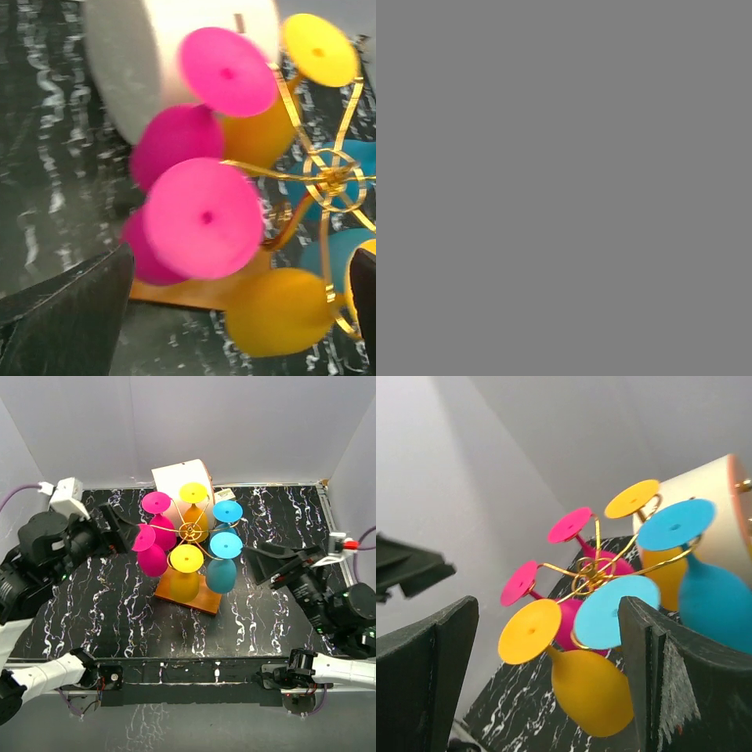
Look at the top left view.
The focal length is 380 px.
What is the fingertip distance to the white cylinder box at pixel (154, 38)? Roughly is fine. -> 32 centimetres
